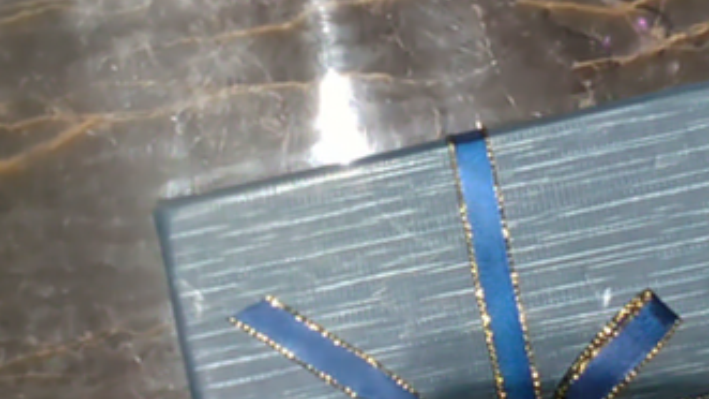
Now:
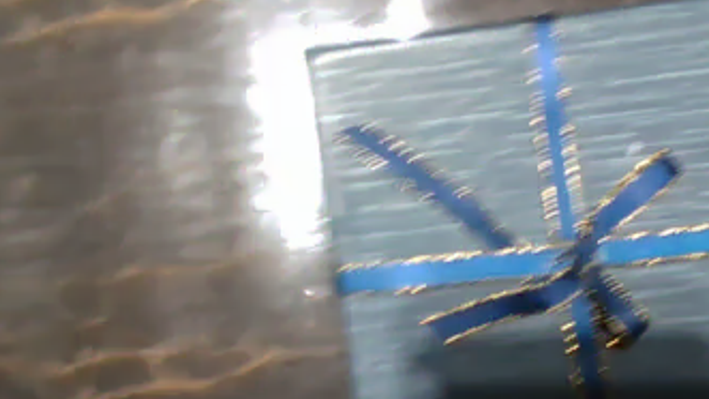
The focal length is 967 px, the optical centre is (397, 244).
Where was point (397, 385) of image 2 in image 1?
out of view
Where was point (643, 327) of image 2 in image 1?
out of view
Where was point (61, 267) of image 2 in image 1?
out of view
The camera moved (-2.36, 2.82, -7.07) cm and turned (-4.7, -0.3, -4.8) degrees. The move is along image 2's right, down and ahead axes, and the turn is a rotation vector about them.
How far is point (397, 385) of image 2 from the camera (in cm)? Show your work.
Same point in image 1: out of view, so can't triangulate
Estimated depth ~ 31.2 cm
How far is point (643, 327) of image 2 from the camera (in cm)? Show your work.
Same point in image 1: out of view, so can't triangulate
Estimated depth ~ 31.1 cm
